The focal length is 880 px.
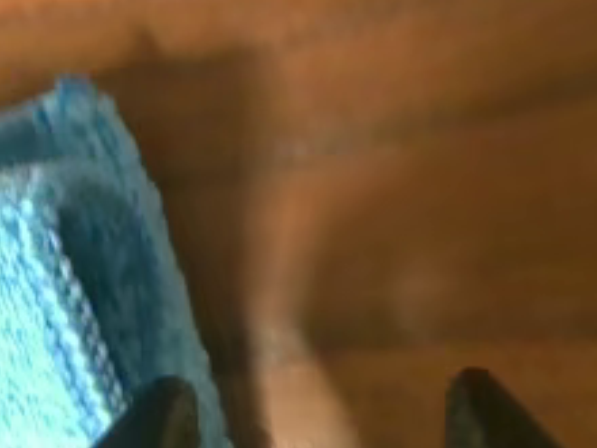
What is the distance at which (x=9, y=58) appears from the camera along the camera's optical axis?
0.133 metres

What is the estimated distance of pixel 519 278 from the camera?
11.1 centimetres

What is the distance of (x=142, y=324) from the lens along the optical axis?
0.361 ft

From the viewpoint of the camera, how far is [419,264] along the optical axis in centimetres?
11.5

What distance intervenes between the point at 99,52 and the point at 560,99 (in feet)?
0.217

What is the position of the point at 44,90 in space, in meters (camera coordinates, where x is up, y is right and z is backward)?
(0.020, -0.038, -0.131)

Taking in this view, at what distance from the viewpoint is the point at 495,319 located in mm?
112

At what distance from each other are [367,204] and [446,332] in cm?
1.9

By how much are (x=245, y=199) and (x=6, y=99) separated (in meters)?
0.042

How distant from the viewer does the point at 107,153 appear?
0.387 feet

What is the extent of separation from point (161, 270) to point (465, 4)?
53mm

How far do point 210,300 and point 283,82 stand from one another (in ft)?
0.103

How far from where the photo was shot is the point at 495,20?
11.2 centimetres

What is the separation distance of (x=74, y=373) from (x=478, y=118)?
0.058 m

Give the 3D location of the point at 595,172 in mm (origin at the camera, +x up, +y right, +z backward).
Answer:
(6, 37, -108)

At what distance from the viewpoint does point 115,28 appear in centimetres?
12.8

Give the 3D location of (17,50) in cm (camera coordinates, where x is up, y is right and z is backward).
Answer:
(2.7, -4.3, -13.3)

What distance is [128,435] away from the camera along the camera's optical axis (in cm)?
8.4
